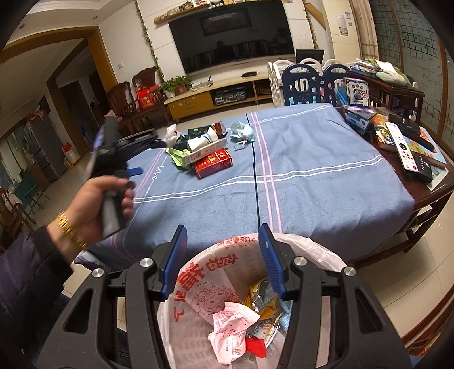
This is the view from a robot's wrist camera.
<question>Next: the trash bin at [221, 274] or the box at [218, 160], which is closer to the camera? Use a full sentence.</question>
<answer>For the trash bin at [221, 274] versus the box at [218, 160], closer to the camera is the trash bin.</answer>
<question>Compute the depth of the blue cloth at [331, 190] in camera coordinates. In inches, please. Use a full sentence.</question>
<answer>The estimated depth of the blue cloth at [331, 190] from the camera is 11.3 in.</answer>
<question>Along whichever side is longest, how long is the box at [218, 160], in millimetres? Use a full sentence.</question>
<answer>The length of the box at [218, 160] is about 92 mm.</answer>
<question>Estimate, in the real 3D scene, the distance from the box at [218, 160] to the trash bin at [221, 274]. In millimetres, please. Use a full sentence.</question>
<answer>The box at [218, 160] and the trash bin at [221, 274] are 261 mm apart.</answer>
